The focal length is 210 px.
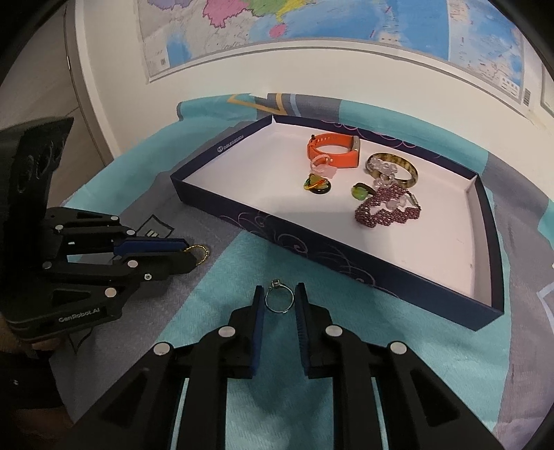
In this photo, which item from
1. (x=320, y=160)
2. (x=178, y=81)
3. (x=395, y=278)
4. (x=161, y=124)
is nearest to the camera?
(x=395, y=278)

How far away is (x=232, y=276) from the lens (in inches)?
5.74

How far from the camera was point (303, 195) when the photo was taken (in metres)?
0.19

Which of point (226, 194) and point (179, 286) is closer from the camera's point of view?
point (179, 286)

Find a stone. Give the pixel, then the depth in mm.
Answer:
[278,300], 131 mm

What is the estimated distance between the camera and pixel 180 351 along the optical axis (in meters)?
0.07

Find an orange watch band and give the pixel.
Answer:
[332,153]

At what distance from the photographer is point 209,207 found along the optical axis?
7.05 inches

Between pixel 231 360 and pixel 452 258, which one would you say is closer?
pixel 231 360

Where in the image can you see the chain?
(200,254)

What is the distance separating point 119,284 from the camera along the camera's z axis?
0.10 meters

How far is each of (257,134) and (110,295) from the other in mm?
263

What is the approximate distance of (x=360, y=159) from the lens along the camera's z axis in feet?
0.74

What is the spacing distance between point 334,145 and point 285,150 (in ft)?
0.21

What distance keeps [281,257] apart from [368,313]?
7.2cm

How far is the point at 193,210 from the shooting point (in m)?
0.20

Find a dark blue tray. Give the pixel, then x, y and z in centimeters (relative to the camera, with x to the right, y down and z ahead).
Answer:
(311,250), at (2.2, 0.7, 13.7)

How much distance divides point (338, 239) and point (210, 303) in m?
0.10

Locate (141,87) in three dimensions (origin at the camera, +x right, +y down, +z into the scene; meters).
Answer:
(-0.488, -0.543, 0.492)

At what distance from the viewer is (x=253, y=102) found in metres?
0.35

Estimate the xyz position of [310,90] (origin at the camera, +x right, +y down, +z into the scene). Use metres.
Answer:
(0.055, -0.260, 0.301)
